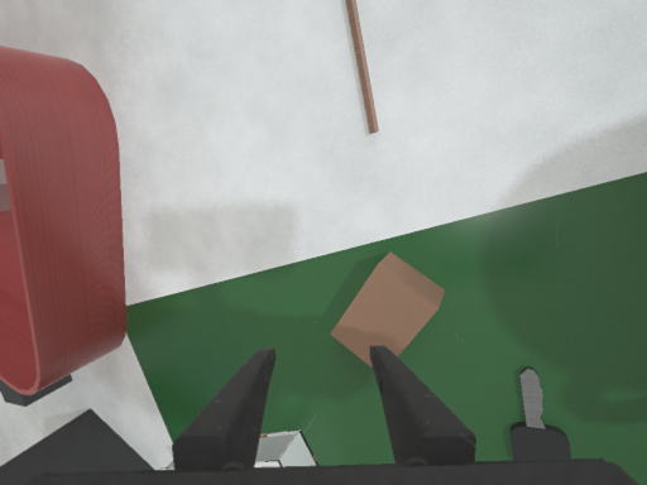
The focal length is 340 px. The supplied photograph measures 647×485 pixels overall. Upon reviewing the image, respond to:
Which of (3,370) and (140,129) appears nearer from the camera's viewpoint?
(140,129)

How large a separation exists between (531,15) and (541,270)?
0.312 ft

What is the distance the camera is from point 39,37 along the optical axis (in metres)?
0.243

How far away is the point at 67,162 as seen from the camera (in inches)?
8.19

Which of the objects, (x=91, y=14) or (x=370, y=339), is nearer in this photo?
(x=370, y=339)

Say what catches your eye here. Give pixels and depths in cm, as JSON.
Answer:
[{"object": "key", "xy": [533, 428], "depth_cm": 15.3}, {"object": "block", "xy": [388, 308], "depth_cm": 15.1}]

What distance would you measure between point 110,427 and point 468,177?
1.323ft

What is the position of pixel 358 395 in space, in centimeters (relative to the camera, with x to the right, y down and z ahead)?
(2.0, 8.8, 19.6)

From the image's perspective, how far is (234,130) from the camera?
18.9 centimetres

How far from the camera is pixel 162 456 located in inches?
12.34

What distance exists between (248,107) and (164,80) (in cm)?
6.3

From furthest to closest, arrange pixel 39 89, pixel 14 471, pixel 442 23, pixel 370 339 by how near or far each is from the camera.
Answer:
1. pixel 14 471
2. pixel 39 89
3. pixel 370 339
4. pixel 442 23

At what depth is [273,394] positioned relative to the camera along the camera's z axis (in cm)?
22.7

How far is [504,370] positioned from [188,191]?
20.0 centimetres

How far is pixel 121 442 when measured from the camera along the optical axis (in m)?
0.336

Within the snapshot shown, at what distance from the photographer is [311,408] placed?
215mm

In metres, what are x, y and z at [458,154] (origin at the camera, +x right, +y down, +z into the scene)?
(0.056, -0.037, 0.142)

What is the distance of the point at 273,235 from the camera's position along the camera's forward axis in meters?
0.195
